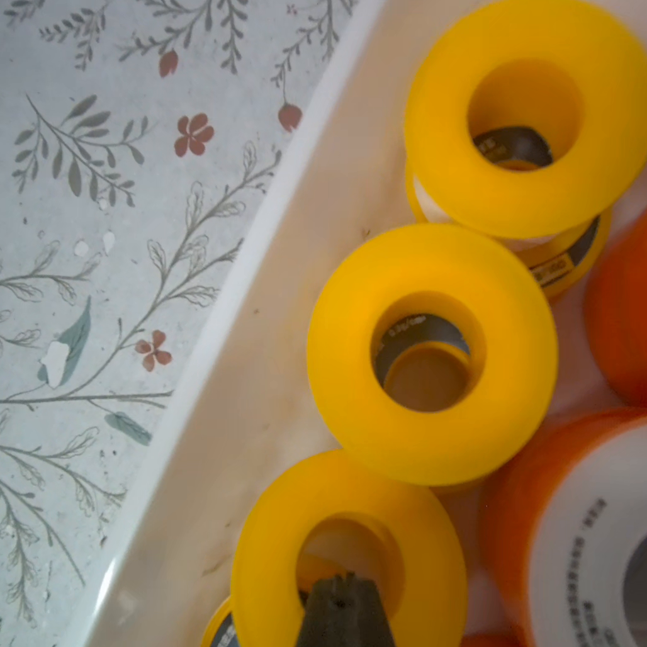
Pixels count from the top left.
The real width of the yellow sealing tape spool at (430, 275) is roughly 2.3 inches.
